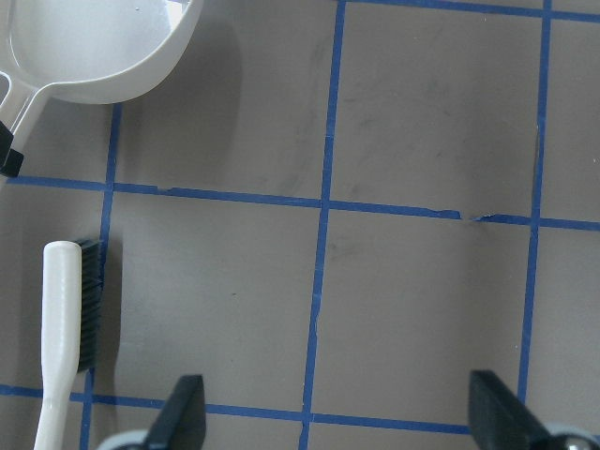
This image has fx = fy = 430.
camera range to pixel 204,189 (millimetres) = 491
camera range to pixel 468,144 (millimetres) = 492
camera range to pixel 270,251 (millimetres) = 489
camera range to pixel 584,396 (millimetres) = 484
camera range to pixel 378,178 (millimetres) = 491
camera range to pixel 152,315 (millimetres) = 487
